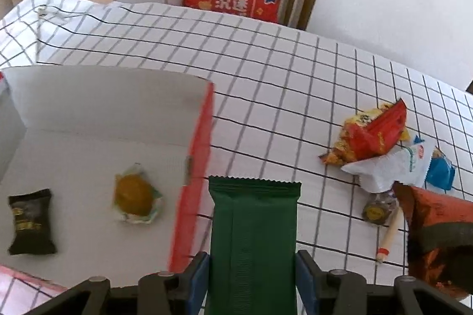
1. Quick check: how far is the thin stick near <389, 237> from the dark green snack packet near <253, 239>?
24.6cm
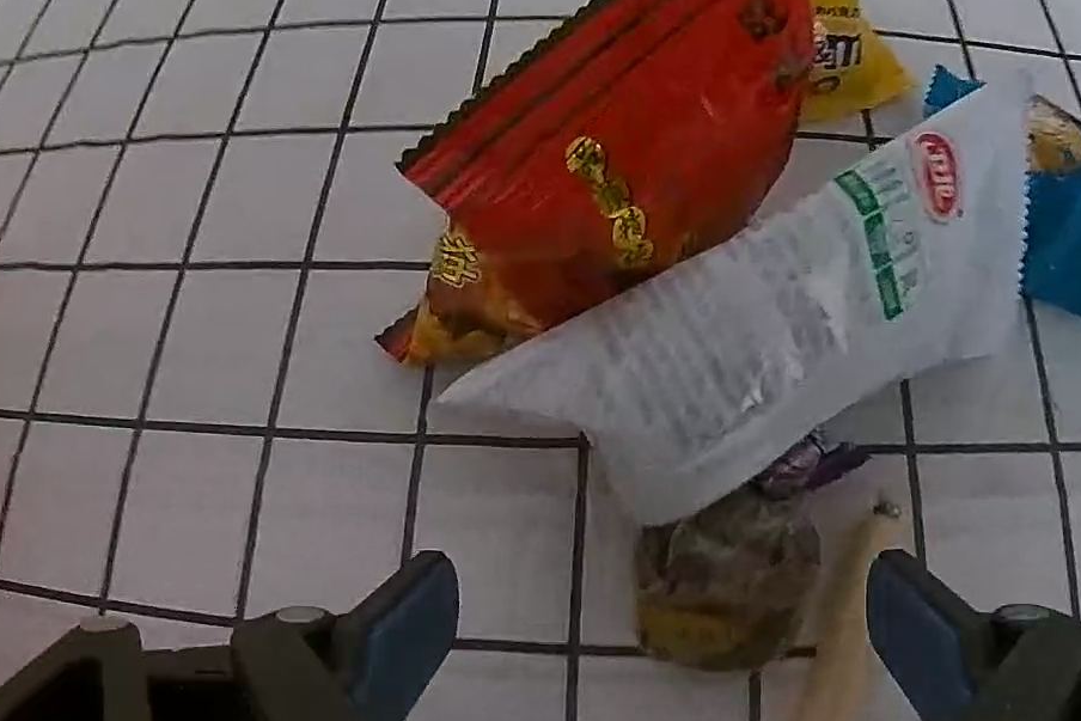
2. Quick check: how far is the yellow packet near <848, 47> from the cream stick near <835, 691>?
16.9cm
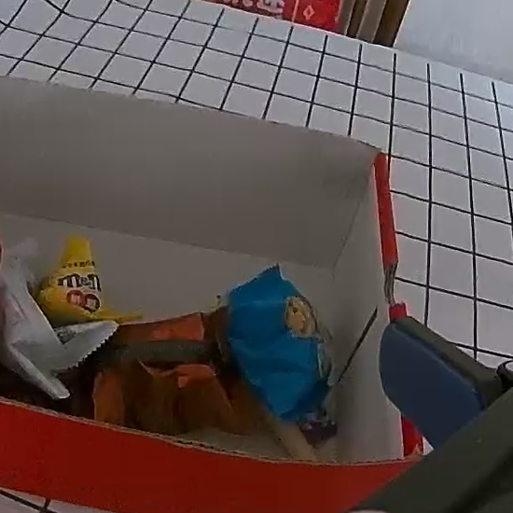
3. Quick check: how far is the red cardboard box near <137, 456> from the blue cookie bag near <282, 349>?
11.5cm
